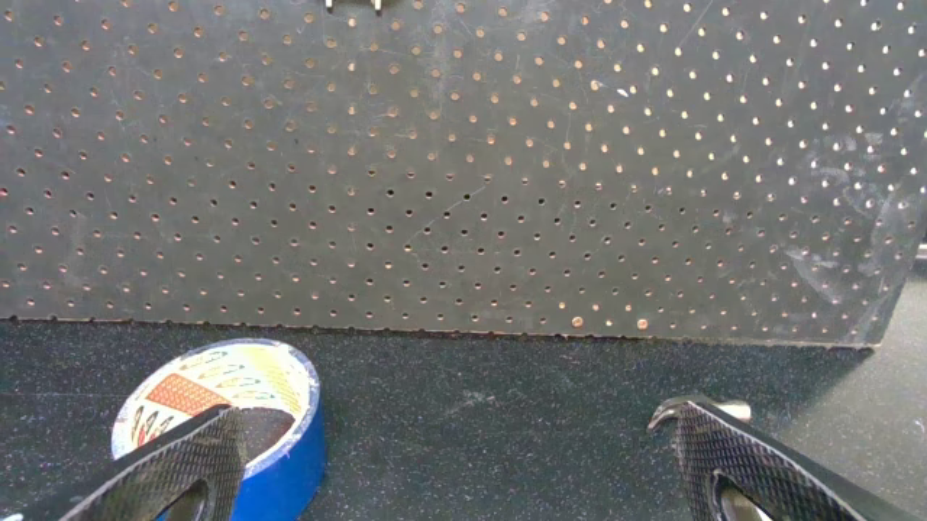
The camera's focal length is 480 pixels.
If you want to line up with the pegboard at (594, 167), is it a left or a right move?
Looks like right.

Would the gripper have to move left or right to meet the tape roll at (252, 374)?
Left.

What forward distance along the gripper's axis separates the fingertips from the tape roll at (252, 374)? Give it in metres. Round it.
0.13 m.

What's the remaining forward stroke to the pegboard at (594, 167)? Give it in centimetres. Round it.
The pegboard at (594, 167): 24 cm.

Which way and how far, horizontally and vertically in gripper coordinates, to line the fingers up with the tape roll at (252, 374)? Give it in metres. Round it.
Move the gripper 0.12 m to the left and 0.11 m down.

